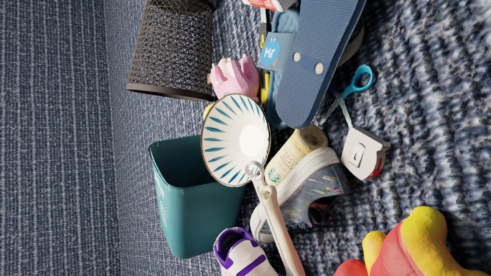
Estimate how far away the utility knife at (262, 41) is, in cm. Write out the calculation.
Opposite edges: (264, 8), (264, 104)
Real span across the line of sight ≈ 18.8 cm
Span in pixels = 104 - 8 = 96 px
Focal length ≈ 350 px
Depth = focal length * real span / span in pixels = 350 * 18.8 / 96 = 68.5 cm
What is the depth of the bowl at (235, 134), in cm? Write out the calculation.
Opposite edges: (235, 93), (235, 187)
Real span across the line of sight ≈ 18.3 cm
Span in pixels = 187 - 93 = 94 px
Depth = focal length * real span / span in pixels = 350 * 18.3 / 94 = 68.1 cm
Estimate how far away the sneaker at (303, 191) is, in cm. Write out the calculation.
Opposite edges: (338, 157), (256, 240)
Real span across the line of sight ≈ 18.5 cm
Span in pixels = sqrt((338 - 256)^2 + (240 - 157)^2) = 117 px
Depth = focal length * real span / span in pixels = 350 * 18.5 / 117 = 55.3 cm
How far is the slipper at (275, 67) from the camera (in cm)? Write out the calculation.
Opposite edges: (289, 7), (277, 128)
Real span across the line of sight ≈ 21.0 cm
Span in pixels = sqrt((289 - 277)^2 + (128 - 7)^2) = 122 px
Depth = focal length * real span / span in pixels = 350 * 21.0 / 122 = 60.2 cm
